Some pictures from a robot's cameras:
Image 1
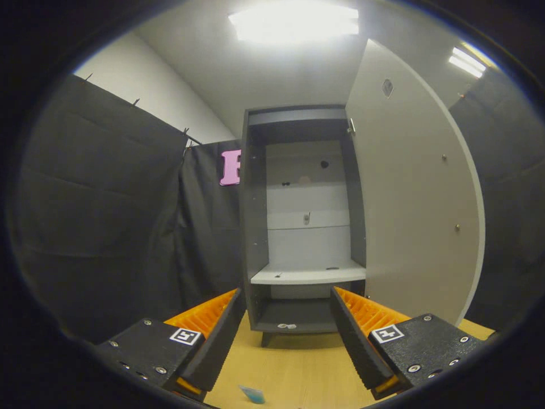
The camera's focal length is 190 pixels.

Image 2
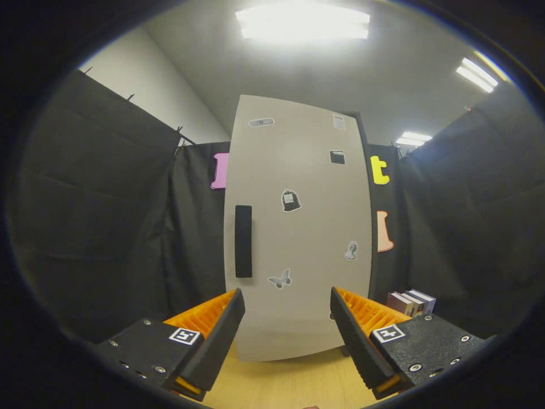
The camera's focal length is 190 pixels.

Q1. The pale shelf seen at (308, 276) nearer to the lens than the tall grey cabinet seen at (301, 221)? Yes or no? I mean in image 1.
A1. Yes

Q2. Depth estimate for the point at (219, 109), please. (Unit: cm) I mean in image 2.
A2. It's 247.0cm away.

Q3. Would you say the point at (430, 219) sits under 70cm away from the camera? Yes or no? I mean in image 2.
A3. No

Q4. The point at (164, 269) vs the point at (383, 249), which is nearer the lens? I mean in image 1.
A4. The point at (383, 249) is closer.

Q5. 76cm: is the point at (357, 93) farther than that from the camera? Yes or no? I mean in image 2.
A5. Yes

